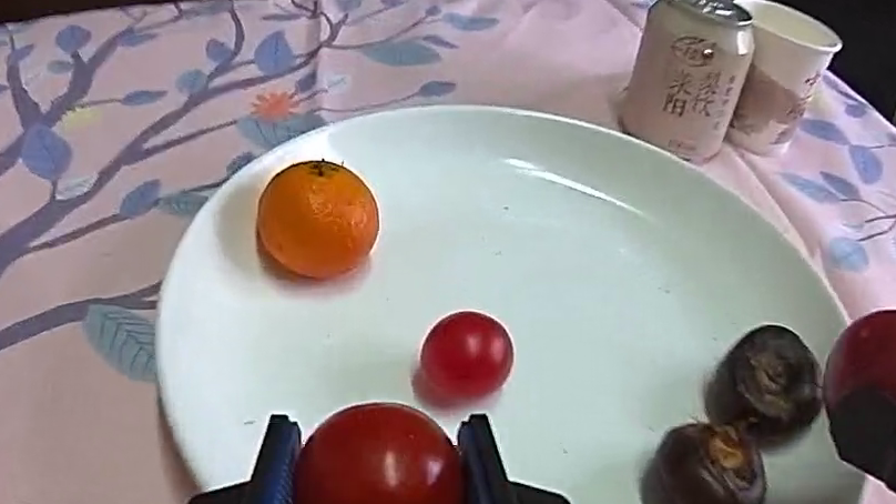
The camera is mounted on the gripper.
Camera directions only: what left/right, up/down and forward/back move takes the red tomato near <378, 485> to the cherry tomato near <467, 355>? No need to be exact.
right 0.03 m, up 0.01 m, forward 0.11 m

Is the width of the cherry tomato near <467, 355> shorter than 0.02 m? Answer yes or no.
no

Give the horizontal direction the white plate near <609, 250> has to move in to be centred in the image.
left

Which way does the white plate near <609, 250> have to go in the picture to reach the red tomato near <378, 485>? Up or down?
down

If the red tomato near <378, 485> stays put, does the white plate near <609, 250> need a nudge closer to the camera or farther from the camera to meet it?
closer

